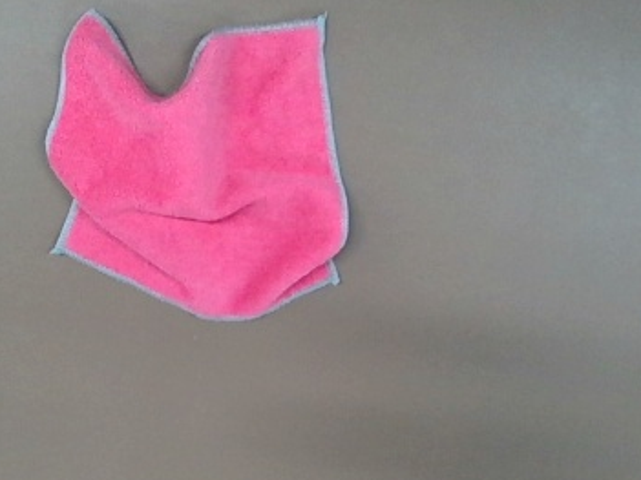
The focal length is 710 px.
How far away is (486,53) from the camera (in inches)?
21.44

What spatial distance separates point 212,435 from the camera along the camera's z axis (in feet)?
1.837

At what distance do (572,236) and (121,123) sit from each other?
354 millimetres

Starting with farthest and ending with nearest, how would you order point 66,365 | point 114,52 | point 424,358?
point 424,358
point 66,365
point 114,52

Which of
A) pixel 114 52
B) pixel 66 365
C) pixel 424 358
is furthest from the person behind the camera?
pixel 424 358

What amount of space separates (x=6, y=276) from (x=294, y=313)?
226mm

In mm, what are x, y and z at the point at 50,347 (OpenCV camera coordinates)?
(-213, 85, 532)

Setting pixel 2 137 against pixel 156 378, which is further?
pixel 156 378

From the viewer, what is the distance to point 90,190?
0.509 m

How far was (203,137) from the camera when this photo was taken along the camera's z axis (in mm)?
510

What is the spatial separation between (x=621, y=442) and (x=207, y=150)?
41.3 cm

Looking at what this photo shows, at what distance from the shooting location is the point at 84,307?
0.532m

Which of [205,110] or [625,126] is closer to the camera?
[205,110]

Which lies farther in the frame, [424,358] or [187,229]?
[424,358]

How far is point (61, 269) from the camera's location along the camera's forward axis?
52.6 centimetres

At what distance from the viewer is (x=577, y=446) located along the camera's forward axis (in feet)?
1.975

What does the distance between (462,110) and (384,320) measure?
169 mm

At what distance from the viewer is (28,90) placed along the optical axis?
19.85 inches

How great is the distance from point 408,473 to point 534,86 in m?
0.319

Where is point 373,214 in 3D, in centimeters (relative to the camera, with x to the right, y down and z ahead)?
(3.9, -1.9, 55.1)

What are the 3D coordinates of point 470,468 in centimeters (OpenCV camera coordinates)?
(12.2, 18.9, 59.3)

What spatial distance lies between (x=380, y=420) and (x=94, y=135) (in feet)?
1.041

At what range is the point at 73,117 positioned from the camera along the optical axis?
50.6 cm
